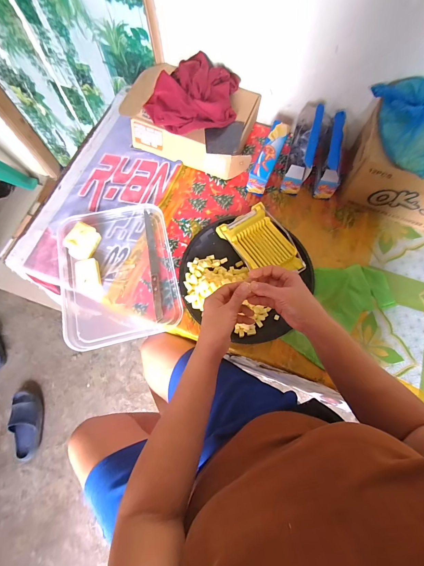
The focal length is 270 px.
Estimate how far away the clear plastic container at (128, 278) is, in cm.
59.1
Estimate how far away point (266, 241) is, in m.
0.598
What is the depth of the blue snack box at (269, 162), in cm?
67.8
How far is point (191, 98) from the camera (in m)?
0.601
